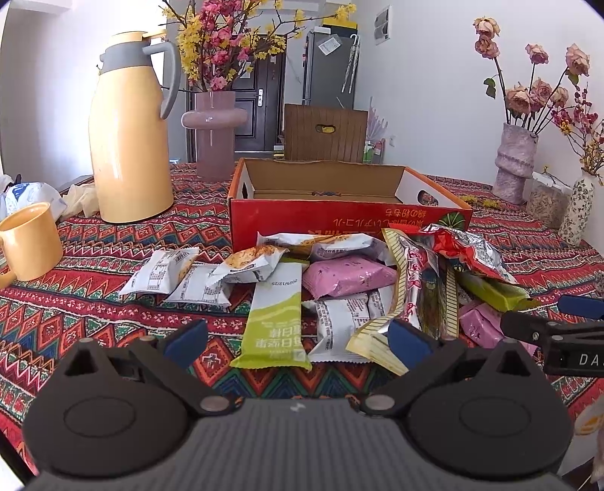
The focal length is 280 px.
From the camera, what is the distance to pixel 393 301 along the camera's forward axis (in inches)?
8.89

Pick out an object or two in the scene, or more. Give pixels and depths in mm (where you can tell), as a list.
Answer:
- grey handle (176, 75): 326 mm
- counter (94, 272): 273 mm
- long green-and-white snack bar wrapper (276, 317): 217 mm
- pink pillow-shaped packet (349, 275): 249 mm
- yellow mug (30, 242)

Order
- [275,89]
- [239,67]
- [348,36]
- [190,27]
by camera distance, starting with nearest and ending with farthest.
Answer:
[190,27], [239,67], [348,36], [275,89]

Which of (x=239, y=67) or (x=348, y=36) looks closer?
(x=239, y=67)

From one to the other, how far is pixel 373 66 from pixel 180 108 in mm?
2180

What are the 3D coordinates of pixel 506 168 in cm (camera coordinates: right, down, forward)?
(62.0, -24.9, 64.7)

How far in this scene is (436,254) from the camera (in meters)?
0.262

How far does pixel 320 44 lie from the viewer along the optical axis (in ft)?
8.128

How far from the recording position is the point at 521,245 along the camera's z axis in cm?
41.5

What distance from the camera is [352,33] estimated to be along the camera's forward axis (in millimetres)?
2437

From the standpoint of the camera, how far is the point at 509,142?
0.614 m

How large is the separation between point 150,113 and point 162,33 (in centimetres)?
13.3

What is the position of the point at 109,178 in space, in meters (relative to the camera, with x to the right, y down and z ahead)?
(-0.288, -0.113, 0.350)

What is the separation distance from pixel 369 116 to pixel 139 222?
8.083ft

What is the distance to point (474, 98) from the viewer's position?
0.955 metres

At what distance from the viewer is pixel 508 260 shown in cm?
36.2

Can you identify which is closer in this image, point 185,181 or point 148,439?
point 148,439

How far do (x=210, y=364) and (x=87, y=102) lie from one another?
3.263 metres
